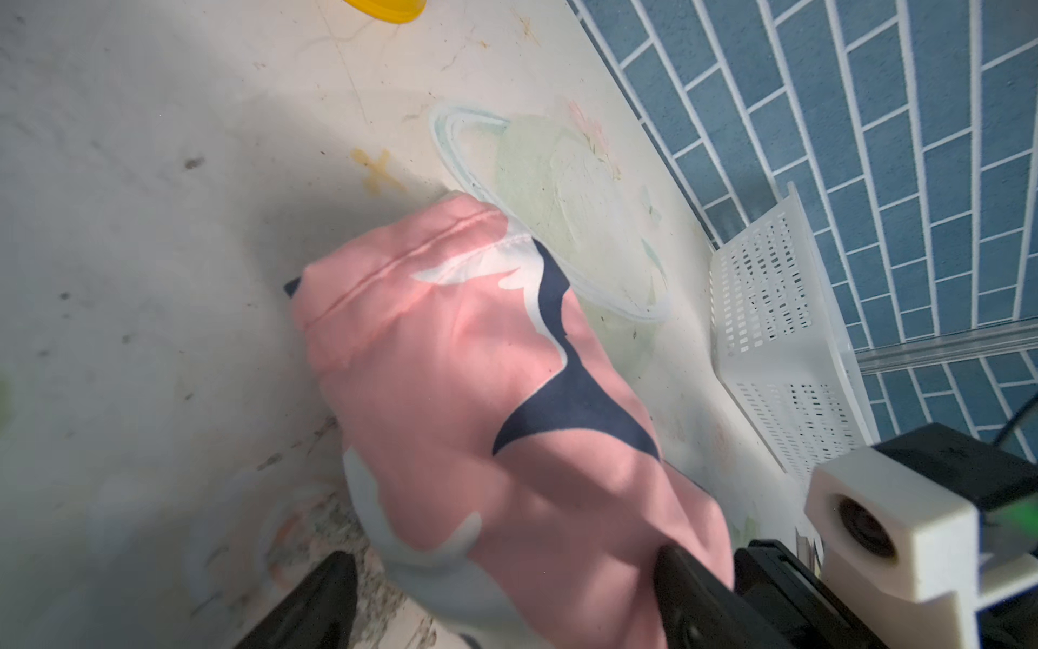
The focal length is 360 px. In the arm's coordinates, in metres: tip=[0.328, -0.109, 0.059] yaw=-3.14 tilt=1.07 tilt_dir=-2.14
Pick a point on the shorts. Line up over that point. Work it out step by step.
Shorts: at (478, 394)
Where the gripper would land: (509, 545)
Error right in the image: about -0.021 m
Error up in the image: about 0.033 m
Image right, in the arm's axes = (cos(yaw), sin(yaw)) = (cos(-3.14), sin(-3.14)) = (-1.000, -0.002)
Image up, in the arm's axes = (-sin(yaw), cos(yaw)) = (0.002, -1.000)
Move = error right * image right + error up * image up = -0.021 * (-1.000, -0.002) + 0.033 * (0.002, -1.000) = (0.021, -0.033) m
New position = tip + move = (0.328, -0.109) + (0.021, -0.033) = (0.349, -0.142) m
Length of the move = sqrt(0.021^2 + (-0.033)^2) = 0.039 m
Already lined up (within 0.02 m)? 0.039 >= 0.02, so no
